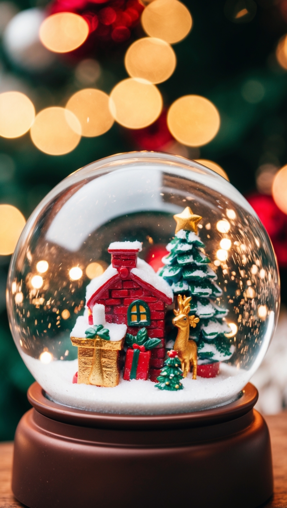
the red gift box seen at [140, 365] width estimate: 0.9 centimeters
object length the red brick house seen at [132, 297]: 5.0 centimeters
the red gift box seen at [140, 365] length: 1.4 centimeters
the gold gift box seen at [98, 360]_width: 1.8 centimeters
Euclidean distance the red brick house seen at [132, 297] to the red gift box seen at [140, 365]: 2.5 centimeters
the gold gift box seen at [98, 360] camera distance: 25.7 centimeters
